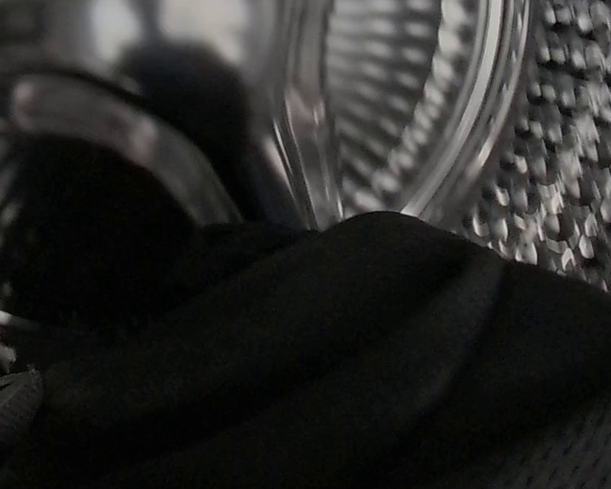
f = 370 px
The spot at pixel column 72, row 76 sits 12.7 centimeters from the camera.
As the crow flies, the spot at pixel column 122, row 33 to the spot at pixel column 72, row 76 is 2.9 centimeters.
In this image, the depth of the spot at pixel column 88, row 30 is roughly 11.8 centimeters.
